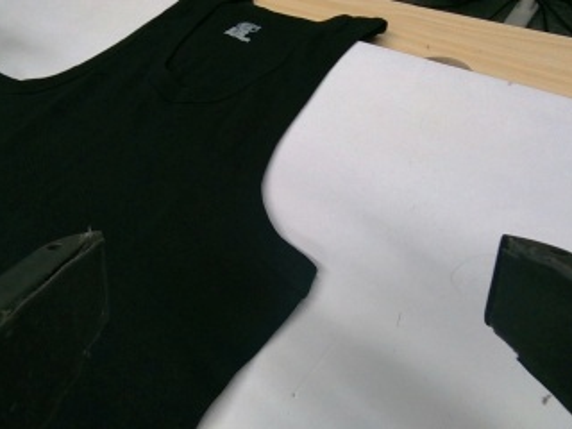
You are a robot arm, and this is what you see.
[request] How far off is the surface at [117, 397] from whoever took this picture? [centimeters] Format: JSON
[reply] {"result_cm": 17.6}
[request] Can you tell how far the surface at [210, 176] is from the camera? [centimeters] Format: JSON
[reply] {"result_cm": 24.7}
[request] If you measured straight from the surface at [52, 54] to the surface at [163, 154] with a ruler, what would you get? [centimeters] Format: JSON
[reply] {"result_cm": 20.6}
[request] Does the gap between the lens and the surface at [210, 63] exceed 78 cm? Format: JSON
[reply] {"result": false}
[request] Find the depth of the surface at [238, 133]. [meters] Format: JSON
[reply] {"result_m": 0.266}
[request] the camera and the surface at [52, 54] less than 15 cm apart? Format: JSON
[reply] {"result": false}
